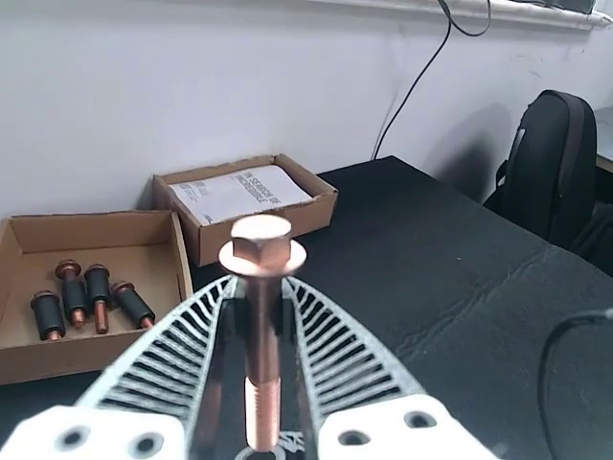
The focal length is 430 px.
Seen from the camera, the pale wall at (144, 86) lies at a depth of 43.2 centimeters.
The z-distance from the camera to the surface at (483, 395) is 39.7 centimeters.
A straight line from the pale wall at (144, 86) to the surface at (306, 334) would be 40.2 centimeters long.
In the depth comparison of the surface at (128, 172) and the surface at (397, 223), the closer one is the surface at (128, 172).
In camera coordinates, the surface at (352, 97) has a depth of 65.0 centimeters.
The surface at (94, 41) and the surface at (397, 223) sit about 45.2 centimeters from each other.
